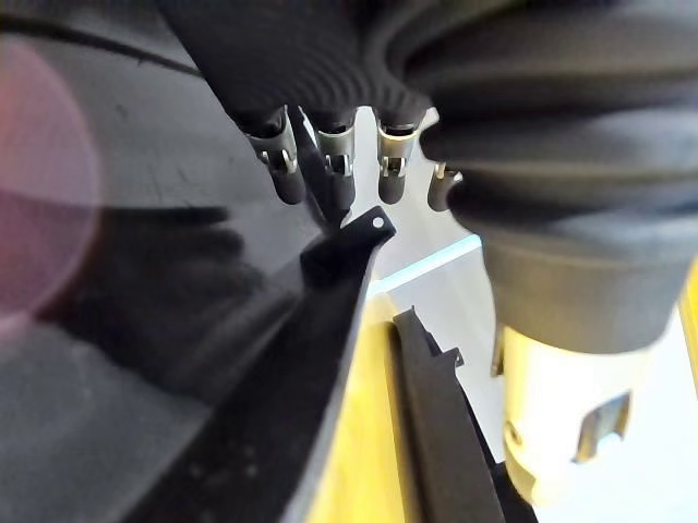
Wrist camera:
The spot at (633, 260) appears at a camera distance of 5.2 centimetres.
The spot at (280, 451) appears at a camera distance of 6.9 centimetres.
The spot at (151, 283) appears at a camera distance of 11.1 centimetres.
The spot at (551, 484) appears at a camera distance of 9.8 centimetres.
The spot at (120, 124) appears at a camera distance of 12.0 centimetres.
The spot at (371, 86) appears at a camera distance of 7.1 centimetres.
